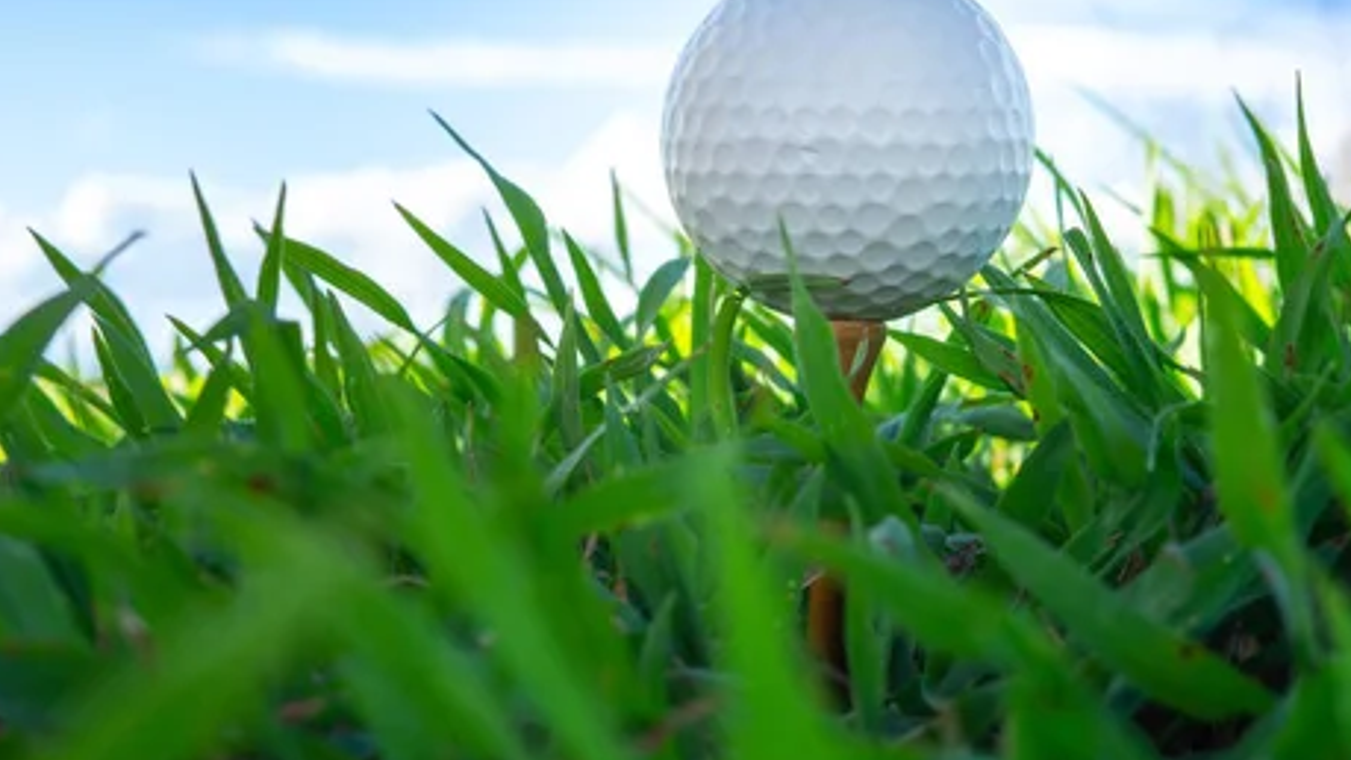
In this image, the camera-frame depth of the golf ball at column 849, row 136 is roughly 32.7cm.
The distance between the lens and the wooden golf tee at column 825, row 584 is 24.8cm.
